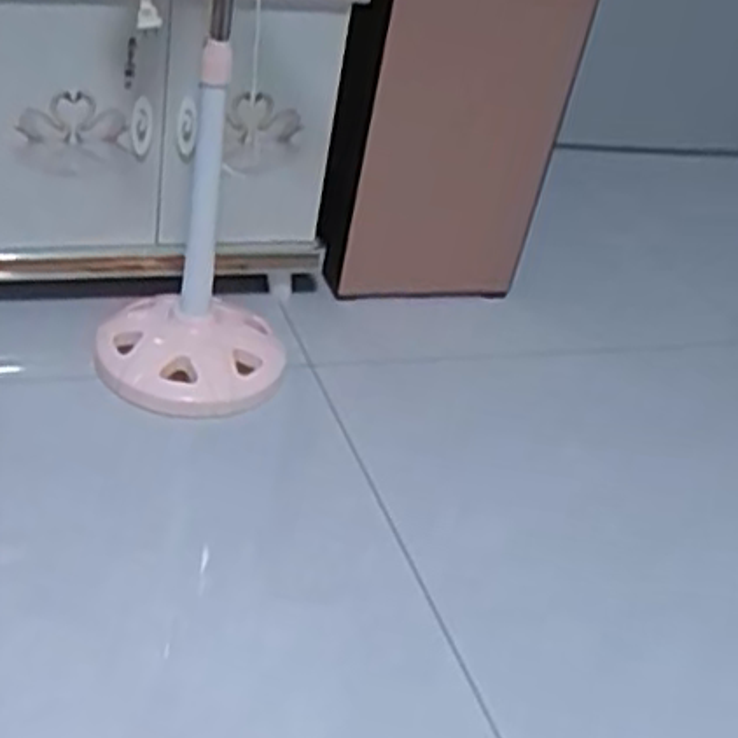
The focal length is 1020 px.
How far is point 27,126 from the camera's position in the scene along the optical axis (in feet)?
4.383

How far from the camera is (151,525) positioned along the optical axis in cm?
152.8

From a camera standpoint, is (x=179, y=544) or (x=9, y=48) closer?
(x=9, y=48)

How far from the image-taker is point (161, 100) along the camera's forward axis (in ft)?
4.447

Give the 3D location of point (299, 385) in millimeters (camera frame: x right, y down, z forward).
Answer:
(-106, 26, 1524)

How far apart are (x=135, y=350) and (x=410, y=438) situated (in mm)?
422

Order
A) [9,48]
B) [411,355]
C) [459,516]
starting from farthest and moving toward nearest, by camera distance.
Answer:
[411,355]
[459,516]
[9,48]

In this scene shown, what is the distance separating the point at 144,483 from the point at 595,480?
65.5cm

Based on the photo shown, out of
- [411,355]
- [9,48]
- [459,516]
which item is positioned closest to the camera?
[9,48]

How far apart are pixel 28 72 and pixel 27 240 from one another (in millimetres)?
253

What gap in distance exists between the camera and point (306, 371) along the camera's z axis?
1.530 metres

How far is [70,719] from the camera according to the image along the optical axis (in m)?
1.465

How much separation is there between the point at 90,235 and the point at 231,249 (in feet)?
0.720

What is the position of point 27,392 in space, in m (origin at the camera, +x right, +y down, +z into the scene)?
(-0.520, 0.035, 1.491)

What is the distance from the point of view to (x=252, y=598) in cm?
149.9

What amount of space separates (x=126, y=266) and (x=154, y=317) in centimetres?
10.9

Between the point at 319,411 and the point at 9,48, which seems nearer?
the point at 9,48

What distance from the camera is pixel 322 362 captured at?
1.586 meters

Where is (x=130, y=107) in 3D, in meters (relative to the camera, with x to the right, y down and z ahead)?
(-0.326, -0.356, 1.368)

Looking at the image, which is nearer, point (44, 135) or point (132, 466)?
point (44, 135)

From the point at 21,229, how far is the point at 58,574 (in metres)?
0.527

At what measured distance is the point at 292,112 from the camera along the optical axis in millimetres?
1501

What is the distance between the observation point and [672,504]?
1.400 meters
